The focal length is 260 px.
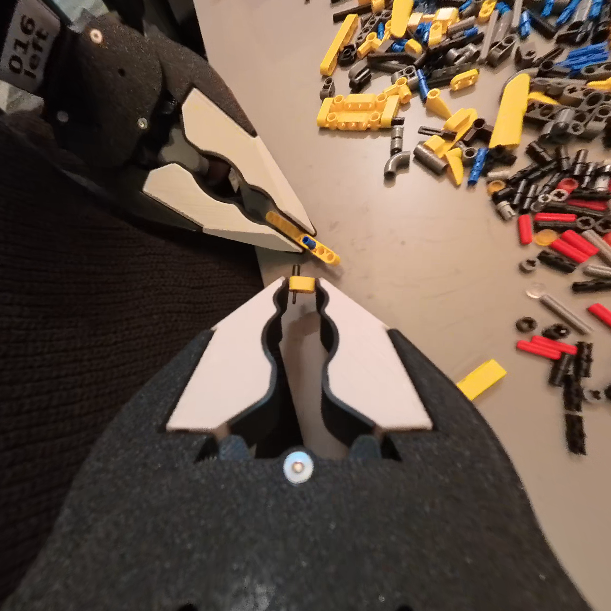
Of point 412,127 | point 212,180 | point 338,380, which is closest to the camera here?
point 338,380

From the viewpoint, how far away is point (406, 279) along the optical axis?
15.4 cm

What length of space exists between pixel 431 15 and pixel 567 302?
21.8cm

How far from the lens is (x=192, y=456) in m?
0.057

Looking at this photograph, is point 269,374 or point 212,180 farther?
point 212,180

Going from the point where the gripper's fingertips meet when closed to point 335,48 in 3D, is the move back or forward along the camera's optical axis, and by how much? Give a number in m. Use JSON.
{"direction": "forward", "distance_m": 0.053}

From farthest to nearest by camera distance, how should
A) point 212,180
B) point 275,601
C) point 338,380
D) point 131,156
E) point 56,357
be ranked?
1. point 212,180
2. point 131,156
3. point 56,357
4. point 338,380
5. point 275,601

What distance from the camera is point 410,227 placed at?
160 millimetres

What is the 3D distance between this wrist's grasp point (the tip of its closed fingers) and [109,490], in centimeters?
12.0

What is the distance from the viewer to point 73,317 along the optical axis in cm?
11.8

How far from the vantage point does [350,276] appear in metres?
0.165

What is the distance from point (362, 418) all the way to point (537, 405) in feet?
0.362

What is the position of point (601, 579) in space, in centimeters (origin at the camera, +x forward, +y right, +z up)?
(10.2, 11.7, -10.8)

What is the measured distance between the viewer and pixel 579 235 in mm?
129

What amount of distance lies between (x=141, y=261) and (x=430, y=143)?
0.627 feet

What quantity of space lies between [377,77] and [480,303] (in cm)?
18.5

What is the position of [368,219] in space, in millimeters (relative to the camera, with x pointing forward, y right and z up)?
(170, 42, 57)

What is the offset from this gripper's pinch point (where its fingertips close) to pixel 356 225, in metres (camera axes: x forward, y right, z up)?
(0.020, 0.035, 0.039)

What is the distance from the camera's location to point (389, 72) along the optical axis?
0.192 meters

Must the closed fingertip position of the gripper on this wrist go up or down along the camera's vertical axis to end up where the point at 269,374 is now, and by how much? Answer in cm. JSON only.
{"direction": "down", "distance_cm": 3.5}

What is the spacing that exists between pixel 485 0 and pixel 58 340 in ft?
1.068

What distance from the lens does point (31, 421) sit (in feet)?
0.308

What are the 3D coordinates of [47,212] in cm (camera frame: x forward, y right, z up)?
(13.2, -13.3, 4.8)

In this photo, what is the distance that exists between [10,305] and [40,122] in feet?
0.495

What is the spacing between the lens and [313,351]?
6.35 inches

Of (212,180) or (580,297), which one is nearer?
(580,297)

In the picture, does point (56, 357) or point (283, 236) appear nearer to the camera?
point (56, 357)
